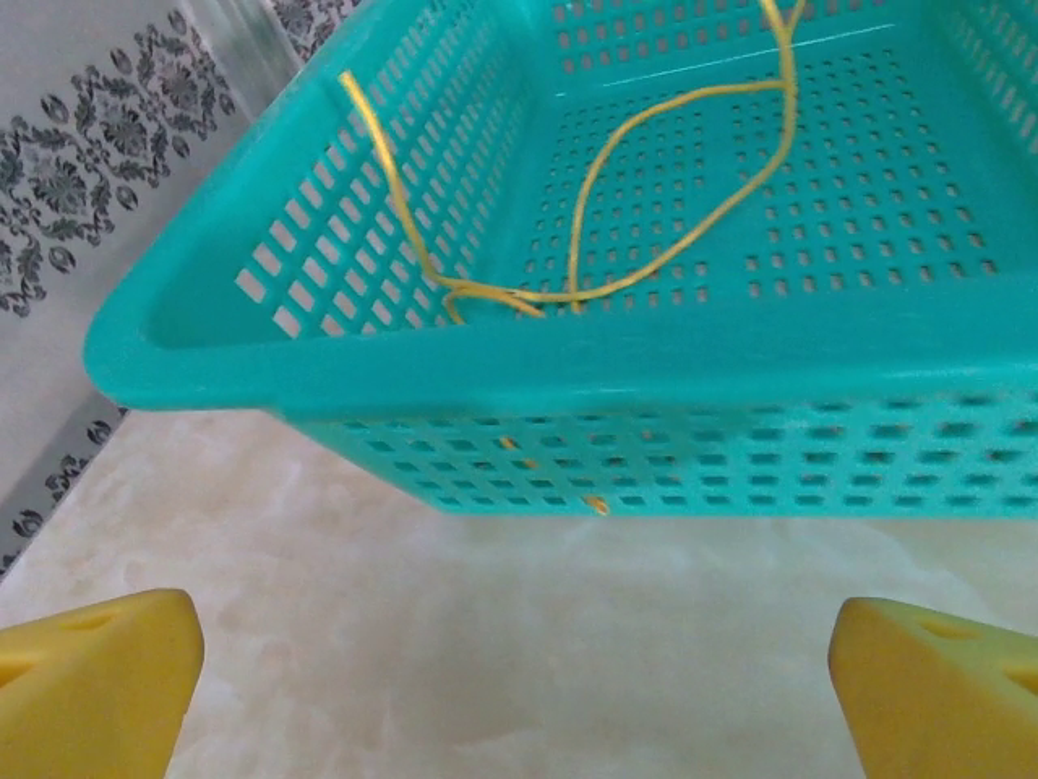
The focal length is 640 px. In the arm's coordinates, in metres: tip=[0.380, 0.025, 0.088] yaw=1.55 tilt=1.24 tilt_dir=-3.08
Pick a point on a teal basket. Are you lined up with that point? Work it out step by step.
Teal basket: at (831, 357)
Going straight down, the gripper lands at: (593, 769)
Gap right in the picture ~ 0.047 m
Gap up in the picture ~ 0.016 m
Picture right, in the arm's axes = (cos(yaw), sin(yaw)) = (cos(1.55), sin(1.55)) = (0.021, 1.000)
Picture up, in the arm's axes = (-sin(yaw), cos(yaw)) = (-1.000, 0.021)
Move = gap right * picture right + gap up * picture up = 0.047 * (0.021, 1.000) + 0.016 * (-1.000, 0.021) = (-0.015, 0.047) m
Target = tip + move = (0.380, 0.025) + (-0.015, 0.047) = (0.365, 0.072) m
Distance to move = sqrt((-0.015)**2 + 0.047**2) = 0.049 m
Lined up (within 0.02 m)? 0.049 >= 0.02, so no
